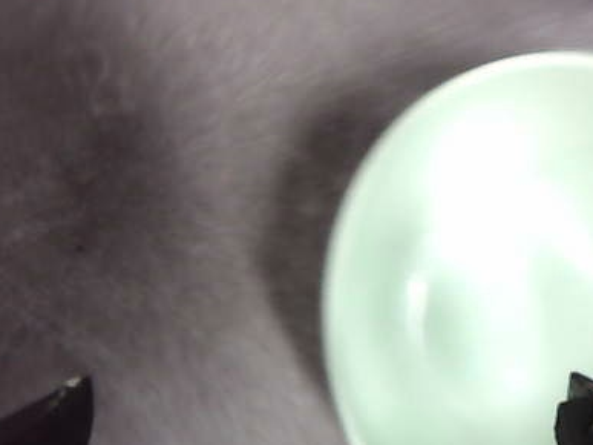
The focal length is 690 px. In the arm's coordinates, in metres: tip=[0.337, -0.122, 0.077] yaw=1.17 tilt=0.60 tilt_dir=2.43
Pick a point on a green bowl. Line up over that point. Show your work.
Green bowl: pixel (564, 321)
Going straight down, the gripper lands at: (282, 402)
Gap right in the picture ~ 0.086 m
Gap up in the picture ~ 0.023 m
Picture right, in the arm's axes = (cos(yaw), sin(yaw)) = (cos(1.17), sin(1.17)) = (0.390, 0.921)
Picture up, in the arm's axes = (-sin(yaw), cos(yaw)) = (-0.921, 0.390)
Move = gap right * picture right + gap up * picture up = 0.086 * (0.390, 0.921) + 0.023 * (-0.921, 0.390) = (0.012, 0.088) m
New position = tip + move = (0.337, -0.122) + (0.012, 0.088) = (0.349, -0.034) m
Length of the move = sqrt(0.012**2 + 0.088**2) = 0.089 m
Lined up to begin with (within 0.02 m)? 0.089 >= 0.02, so no
